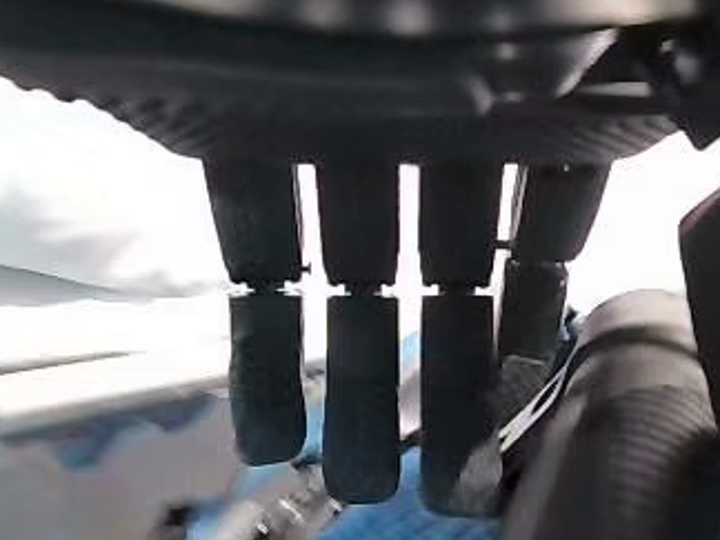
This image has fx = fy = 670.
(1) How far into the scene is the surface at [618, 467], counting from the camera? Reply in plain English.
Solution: Estimated at 66 millimeters.
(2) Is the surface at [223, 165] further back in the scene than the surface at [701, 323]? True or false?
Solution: True
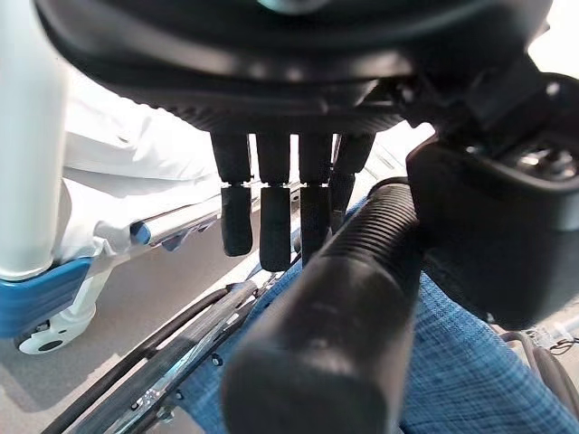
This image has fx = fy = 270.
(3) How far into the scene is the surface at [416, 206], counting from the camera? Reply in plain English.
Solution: Estimated at 64 millimeters.
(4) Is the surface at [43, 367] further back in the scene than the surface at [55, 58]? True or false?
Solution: True
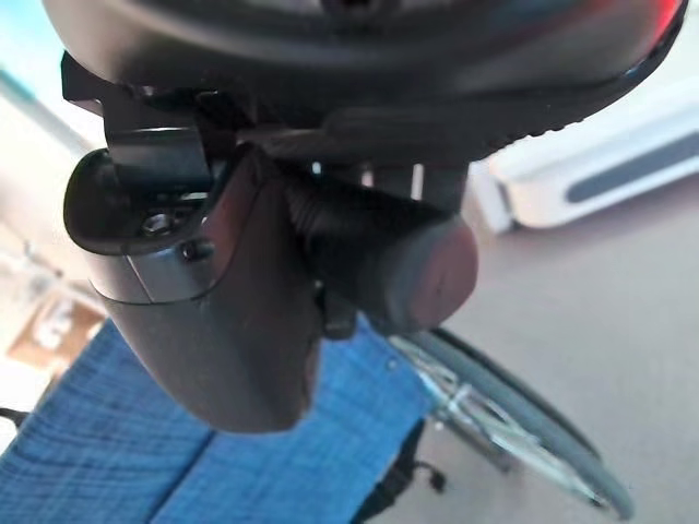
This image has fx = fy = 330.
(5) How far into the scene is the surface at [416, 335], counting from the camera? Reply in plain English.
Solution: Estimated at 117 millimeters.
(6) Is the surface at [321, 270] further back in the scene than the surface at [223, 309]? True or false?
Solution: True
